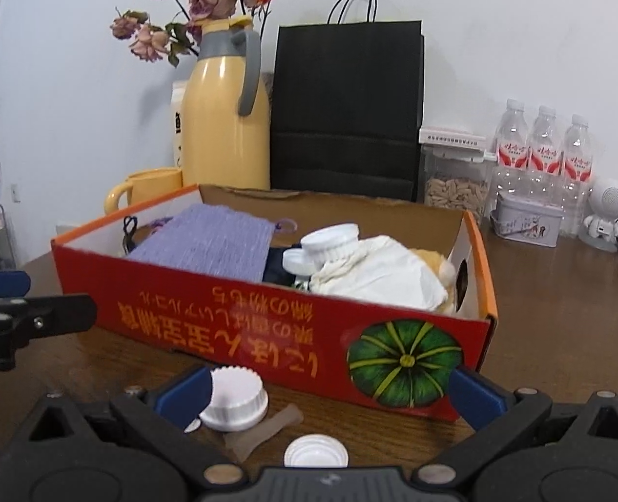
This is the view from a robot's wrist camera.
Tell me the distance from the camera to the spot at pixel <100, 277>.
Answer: 23.3cm
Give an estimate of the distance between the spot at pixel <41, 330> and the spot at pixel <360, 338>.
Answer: 15.6cm
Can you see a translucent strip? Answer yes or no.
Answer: yes
